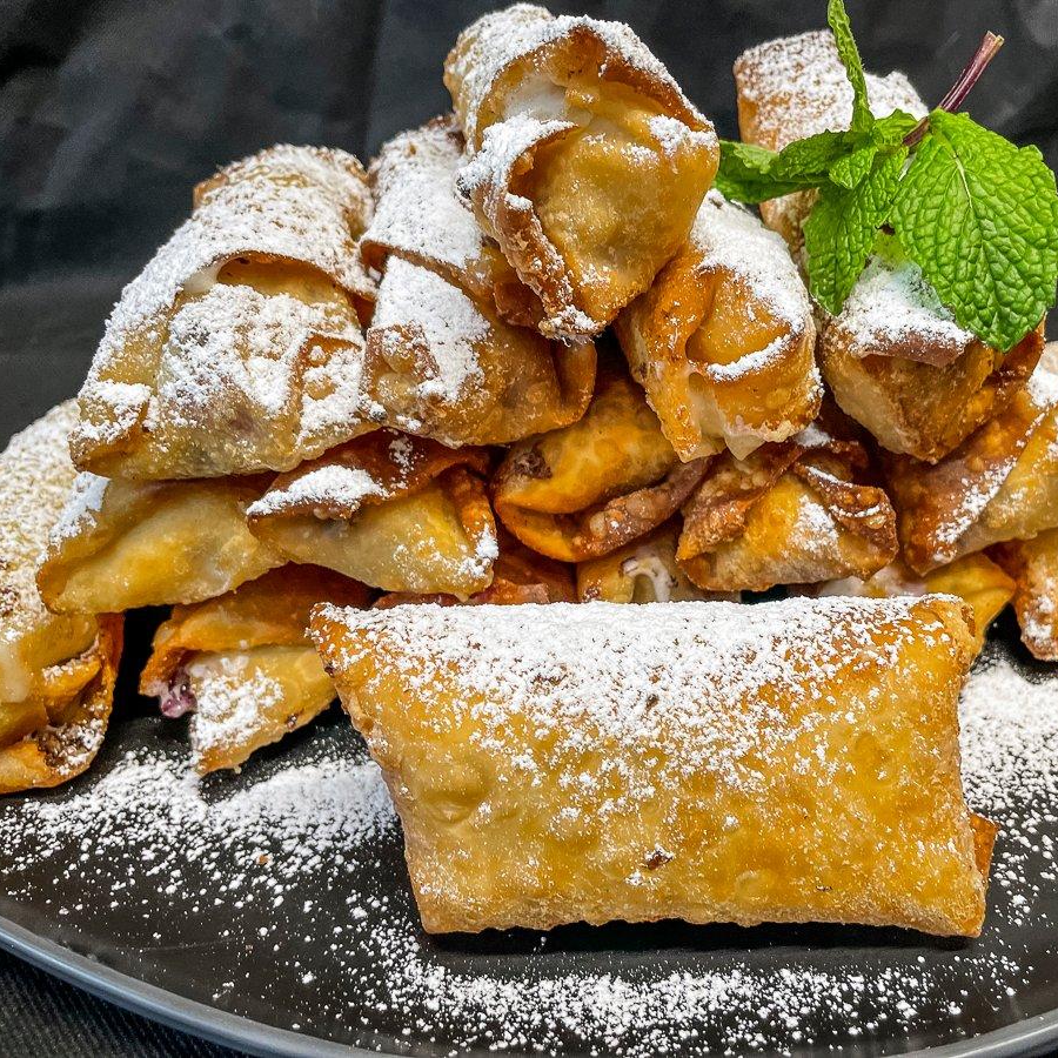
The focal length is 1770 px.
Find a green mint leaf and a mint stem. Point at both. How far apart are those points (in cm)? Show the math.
Green mint leaf: pixel (983, 226), depth ≈ 26.6 cm
Mint stem: pixel (961, 85), depth ≈ 29.0 cm
Offset across the image ≈ 2.7 cm
Depth offset = 29.0 - 26.6 = 2.4 cm
Total distance = √(offset across the image² + depth offset²) = √(2.7² + 2.4²) = 3.6 cm
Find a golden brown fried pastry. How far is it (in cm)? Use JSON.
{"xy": [674, 761], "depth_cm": 24.2}
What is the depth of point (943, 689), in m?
0.247
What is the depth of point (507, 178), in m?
0.248
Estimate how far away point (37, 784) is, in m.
0.280
